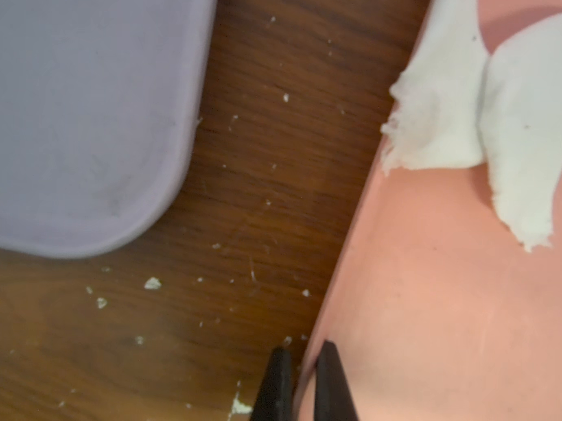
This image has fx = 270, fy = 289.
Horizontally speaking, is the dough scrap at (510, 110) right of the tool tip?
1) No
2) Yes
2)
Homework: in the wrist camera image, how far above or below the gripper axis is the dough scrap at (510, 110)?
1) up: 7 centimetres
2) down: 7 centimetres
1)
would 5 centimetres of forward travel leave the gripper short of the dough scrap at (510, 110)
1) No
2) Yes
1)
